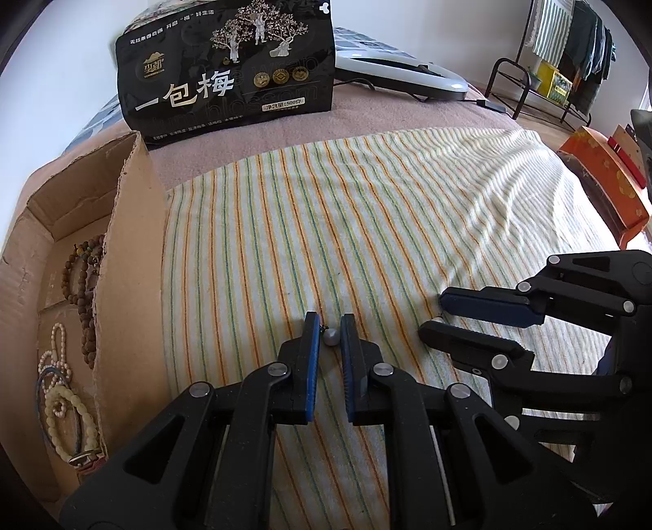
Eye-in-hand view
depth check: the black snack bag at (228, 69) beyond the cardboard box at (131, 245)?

Yes.

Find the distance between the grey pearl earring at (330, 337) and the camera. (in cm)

Approx. 11.7 centimeters.

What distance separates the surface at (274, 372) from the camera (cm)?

Approx. 7.6 centimeters.

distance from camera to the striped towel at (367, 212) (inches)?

Approx. 6.4 inches.

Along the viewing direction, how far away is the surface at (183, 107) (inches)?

Approx. 7.6 inches.

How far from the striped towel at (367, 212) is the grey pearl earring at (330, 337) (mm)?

Approx. 86 millimeters.

